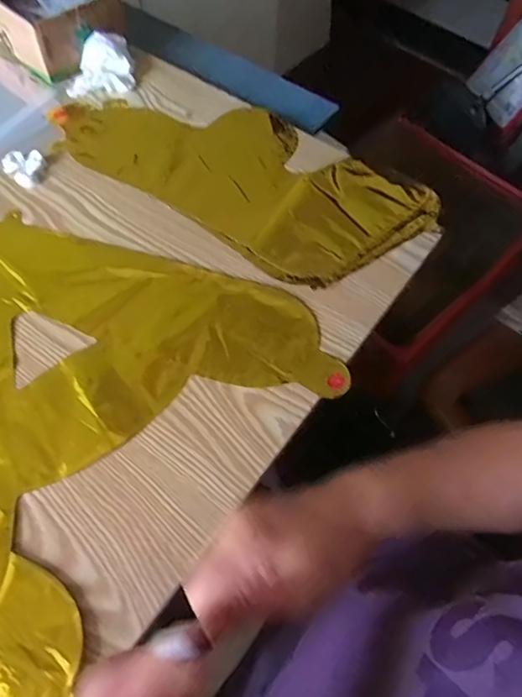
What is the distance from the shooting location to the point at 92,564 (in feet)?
1.152

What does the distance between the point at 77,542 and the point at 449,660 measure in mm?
252

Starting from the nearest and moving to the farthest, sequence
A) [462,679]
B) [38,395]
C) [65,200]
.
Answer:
1. [462,679]
2. [38,395]
3. [65,200]

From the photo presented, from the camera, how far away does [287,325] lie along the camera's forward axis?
1.503ft

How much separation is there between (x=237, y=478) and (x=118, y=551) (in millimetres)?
99

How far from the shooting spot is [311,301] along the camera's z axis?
0.472 metres

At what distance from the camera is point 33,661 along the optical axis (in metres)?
0.313

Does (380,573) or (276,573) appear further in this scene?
(380,573)

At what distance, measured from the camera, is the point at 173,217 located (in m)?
0.517

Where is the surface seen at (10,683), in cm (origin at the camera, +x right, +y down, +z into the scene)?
(-15.4, 20.7, 30.7)

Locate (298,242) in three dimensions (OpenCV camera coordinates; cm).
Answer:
(3.8, -10.8, 50.6)

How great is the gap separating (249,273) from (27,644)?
13.47 inches

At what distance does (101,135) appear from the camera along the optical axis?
579 millimetres

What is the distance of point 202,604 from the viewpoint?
0.270m

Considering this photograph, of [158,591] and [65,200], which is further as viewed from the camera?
[65,200]

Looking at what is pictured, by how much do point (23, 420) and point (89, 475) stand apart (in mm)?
76

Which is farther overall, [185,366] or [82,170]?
[82,170]

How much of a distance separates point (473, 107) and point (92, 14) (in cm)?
171.3

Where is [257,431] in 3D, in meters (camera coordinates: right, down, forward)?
(-0.003, 0.067, 0.406)

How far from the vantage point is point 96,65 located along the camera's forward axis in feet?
2.012

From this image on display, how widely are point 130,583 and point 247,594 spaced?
0.117 metres

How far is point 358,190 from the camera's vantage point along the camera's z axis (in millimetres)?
544

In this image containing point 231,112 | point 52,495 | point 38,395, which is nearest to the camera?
point 52,495
